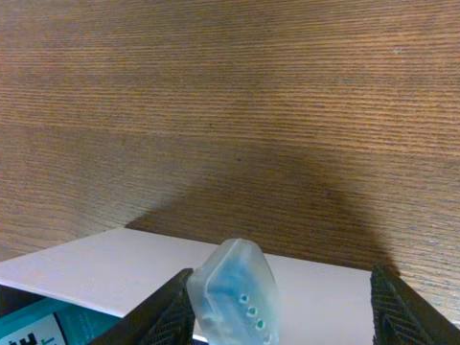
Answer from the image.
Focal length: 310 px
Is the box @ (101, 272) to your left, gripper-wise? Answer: Yes
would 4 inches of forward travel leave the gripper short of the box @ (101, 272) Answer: No
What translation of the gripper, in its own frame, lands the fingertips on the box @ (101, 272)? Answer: 3.3 inches left, 1.4 inches down and 1.7 inches forward
